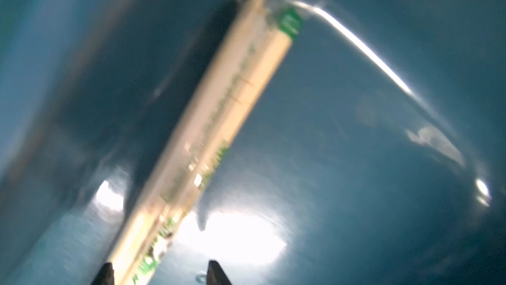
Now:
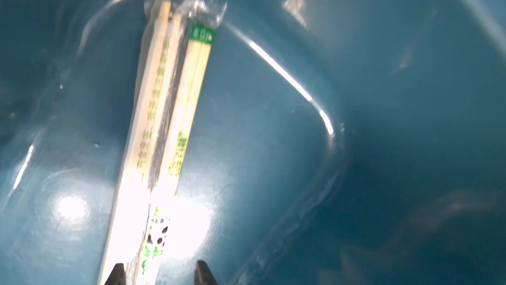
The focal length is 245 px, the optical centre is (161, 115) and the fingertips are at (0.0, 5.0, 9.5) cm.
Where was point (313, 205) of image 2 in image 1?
[441, 275]
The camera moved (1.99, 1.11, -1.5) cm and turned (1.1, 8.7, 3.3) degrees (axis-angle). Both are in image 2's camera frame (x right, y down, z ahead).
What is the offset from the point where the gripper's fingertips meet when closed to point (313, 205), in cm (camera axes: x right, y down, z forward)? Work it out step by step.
Match in image 1: (441, 275)
Lens distortion: small
With the camera's turn undone = (441, 275) rotated by (-1.1, -8.7, -3.3) degrees = (377, 245)
Parallax in x = 377 - 313 = 64 px
Pixels from centre = 377 - 161 = 216 px
Depth = (focal length × move right - pixels from centre × move ahead) / parallax = (245 × 1.99 - 216 × (-1.5)) / 64 = (487.55 - (-324)) / 64 = 811.55 / 64 = 12.7 cm
Right of the camera ≈ 7.9 cm
Down from the camera ≈ 4.4 cm
From the fingertips = (right, down, depth) - fingertips = (7.9, 4.4, 12.7) - (0.0, 5.0, 9.5) = (7.9, -0.6, 3.2) cm
Between the fingers? no
